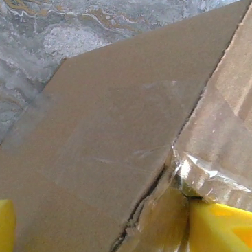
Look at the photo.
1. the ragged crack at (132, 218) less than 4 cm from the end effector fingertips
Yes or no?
yes
